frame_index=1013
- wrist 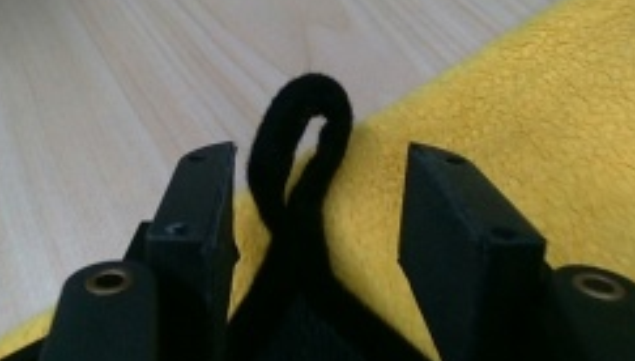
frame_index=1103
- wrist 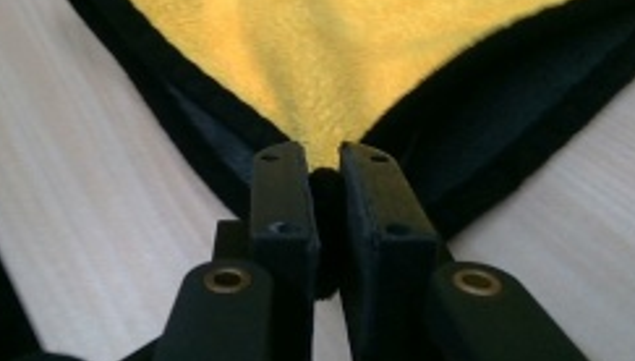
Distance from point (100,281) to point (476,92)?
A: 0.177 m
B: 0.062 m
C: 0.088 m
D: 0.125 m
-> D
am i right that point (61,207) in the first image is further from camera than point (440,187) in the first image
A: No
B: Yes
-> B
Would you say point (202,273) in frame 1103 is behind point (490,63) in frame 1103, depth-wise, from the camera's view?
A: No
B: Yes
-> A
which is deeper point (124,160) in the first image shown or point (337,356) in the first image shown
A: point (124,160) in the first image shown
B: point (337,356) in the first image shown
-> A
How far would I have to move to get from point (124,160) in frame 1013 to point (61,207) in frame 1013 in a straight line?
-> 0.022 m
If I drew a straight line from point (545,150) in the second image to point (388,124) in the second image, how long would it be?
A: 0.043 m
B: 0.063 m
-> A
